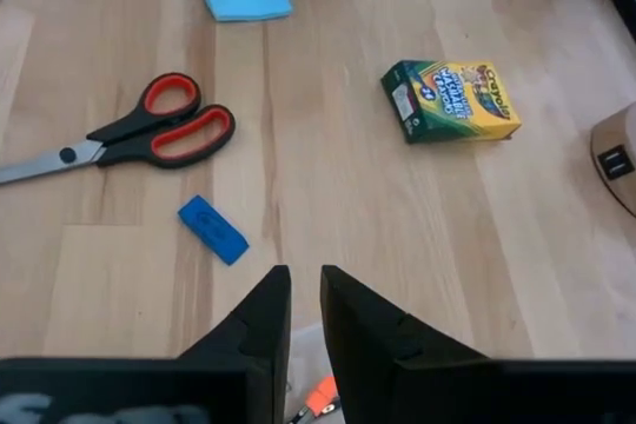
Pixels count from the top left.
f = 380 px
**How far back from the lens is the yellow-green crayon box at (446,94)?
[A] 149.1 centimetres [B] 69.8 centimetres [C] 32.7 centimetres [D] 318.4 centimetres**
[C] 32.7 centimetres

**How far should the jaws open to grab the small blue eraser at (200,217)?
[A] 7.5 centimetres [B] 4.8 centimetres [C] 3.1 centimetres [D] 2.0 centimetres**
[D] 2.0 centimetres

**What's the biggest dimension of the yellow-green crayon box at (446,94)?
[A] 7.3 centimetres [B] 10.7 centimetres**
[B] 10.7 centimetres

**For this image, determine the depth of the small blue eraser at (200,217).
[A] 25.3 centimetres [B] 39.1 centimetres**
[A] 25.3 centimetres

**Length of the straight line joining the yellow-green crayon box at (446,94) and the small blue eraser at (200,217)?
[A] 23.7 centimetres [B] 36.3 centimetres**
[A] 23.7 centimetres

